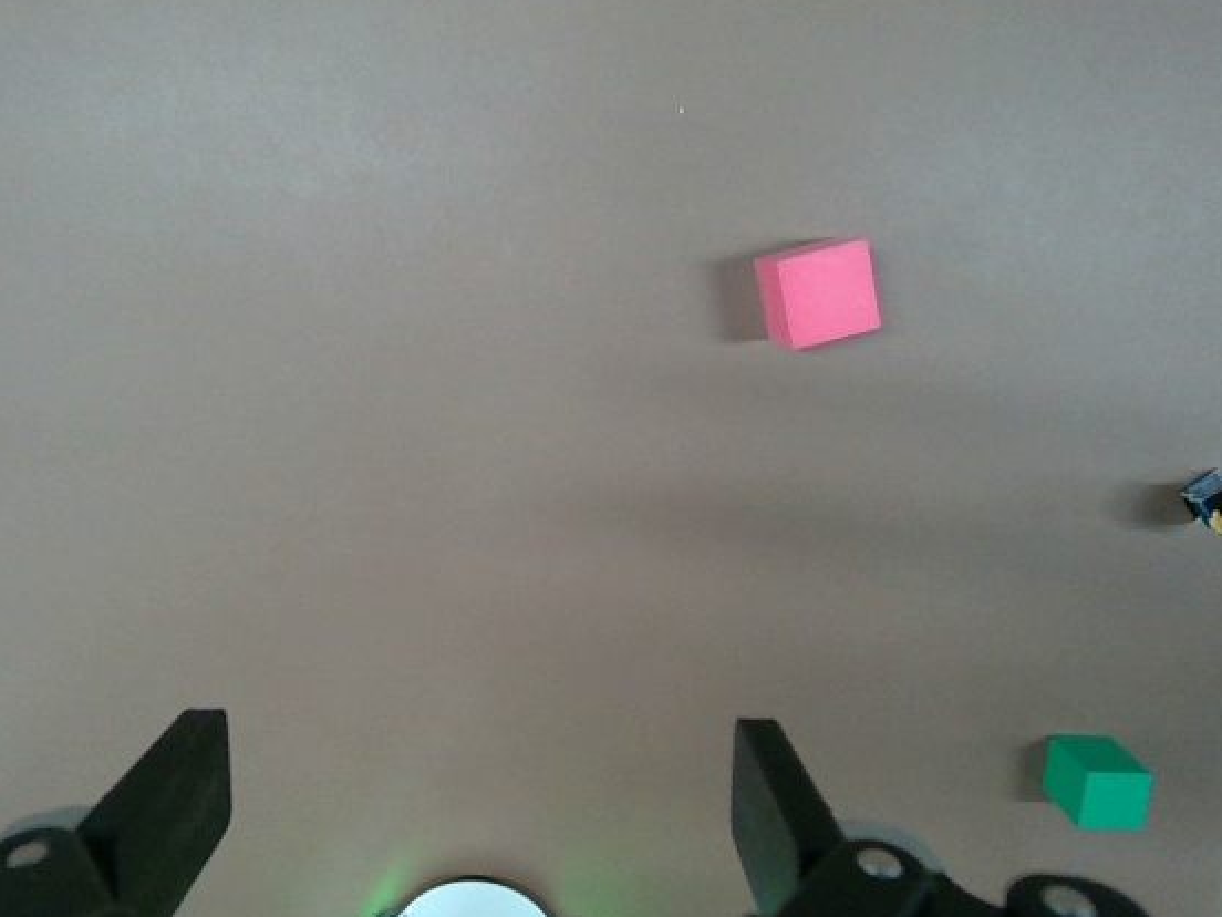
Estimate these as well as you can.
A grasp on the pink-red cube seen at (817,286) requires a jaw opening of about 70 mm.
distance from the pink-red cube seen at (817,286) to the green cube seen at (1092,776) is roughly 437 mm
